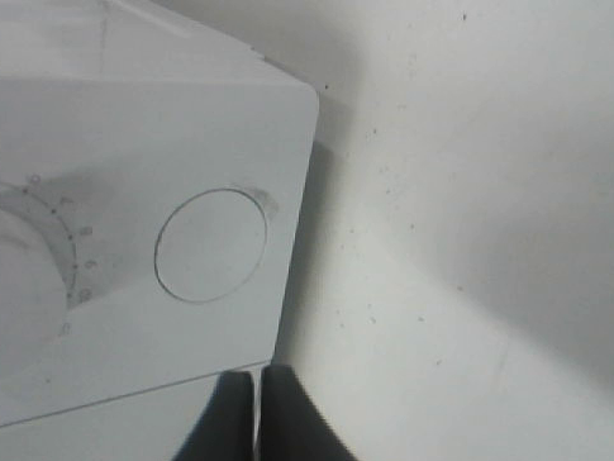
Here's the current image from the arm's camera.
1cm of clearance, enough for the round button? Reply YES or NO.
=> NO
